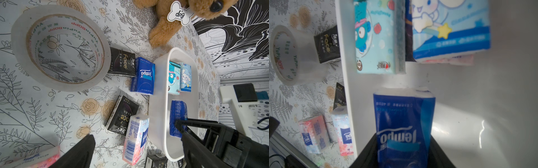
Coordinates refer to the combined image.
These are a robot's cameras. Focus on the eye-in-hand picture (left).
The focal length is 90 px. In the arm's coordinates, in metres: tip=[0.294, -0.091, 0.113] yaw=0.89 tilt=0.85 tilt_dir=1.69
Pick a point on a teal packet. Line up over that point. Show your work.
Teal packet: pixel (174, 78)
Going straight down, the gripper lands at: (101, 118)
Error right in the picture ≈ 0.146 m
Error up in the picture ≈ 0.076 m
Picture right, in the arm's axes = (cos(yaw), sin(yaw)) = (cos(0.89), sin(0.89)) = (0.629, 0.777)
Picture up, in the arm's axes = (-sin(yaw), cos(yaw)) = (-0.777, 0.629)
Move = error right * picture right + error up * picture up = 0.146 * (0.629, 0.777) + 0.076 * (-0.777, 0.629) = (0.033, 0.161) m
New position = tip + move = (0.294, -0.091) + (0.033, 0.161) = (0.327, 0.070) m
Length of the move = sqrt(0.033^2 + 0.161^2) = 0.164 m
Lined up already (within 0.02 m)? 0.164 >= 0.02, so no
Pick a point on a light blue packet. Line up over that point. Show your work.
Light blue packet: pixel (185, 77)
Going straight down, the gripper lands at: (101, 118)
Error right in the picture ≈ 0.197 m
Error up in the picture ≈ 0.084 m
Picture right, in the arm's axes = (cos(yaw), sin(yaw)) = (cos(0.89), sin(0.89)) = (0.629, 0.777)
Picture up, in the arm's axes = (-sin(yaw), cos(yaw)) = (-0.777, 0.629)
Move = error right * picture right + error up * picture up = 0.197 * (0.629, 0.777) + 0.084 * (-0.777, 0.629) = (0.059, 0.206) m
New position = tip + move = (0.294, -0.091) + (0.059, 0.206) = (0.353, 0.115) m
Length of the move = sqrt(0.059^2 + 0.206^2) = 0.214 m
Lined up already (within 0.02 m)? 0.214 >= 0.02, so no
